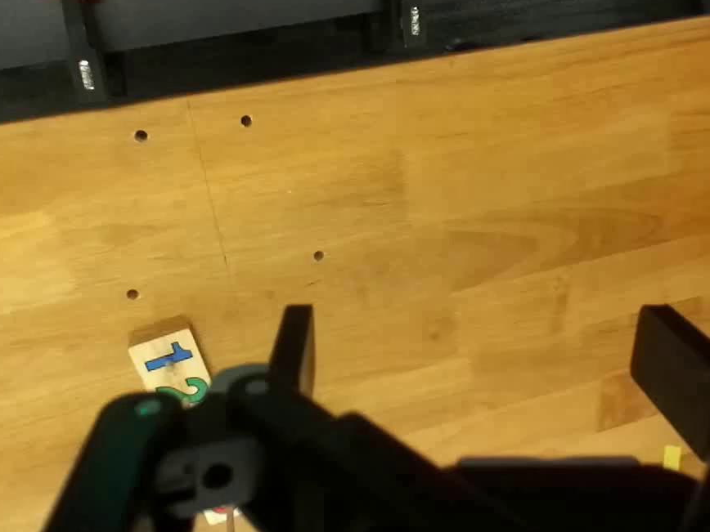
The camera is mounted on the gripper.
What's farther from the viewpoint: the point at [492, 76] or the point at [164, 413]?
point at [492, 76]
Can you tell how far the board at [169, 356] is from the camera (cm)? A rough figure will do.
53
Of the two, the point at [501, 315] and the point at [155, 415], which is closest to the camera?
point at [155, 415]
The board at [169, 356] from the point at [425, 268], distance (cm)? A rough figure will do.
24
